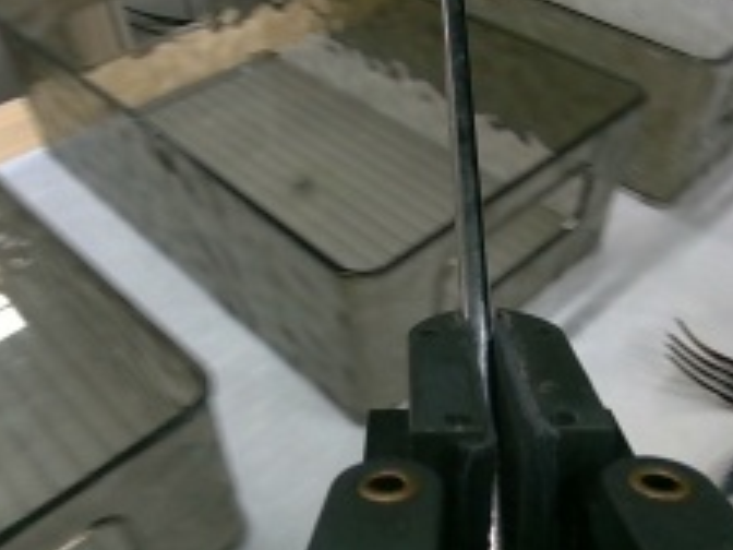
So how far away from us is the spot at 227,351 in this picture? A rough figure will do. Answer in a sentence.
It's 28 centimetres away.
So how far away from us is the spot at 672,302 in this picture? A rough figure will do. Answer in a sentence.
It's 29 centimetres away.
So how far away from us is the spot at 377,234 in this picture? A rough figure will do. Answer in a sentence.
It's 33 centimetres away.
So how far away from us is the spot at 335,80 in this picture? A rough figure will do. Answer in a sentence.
It's 42 centimetres away.
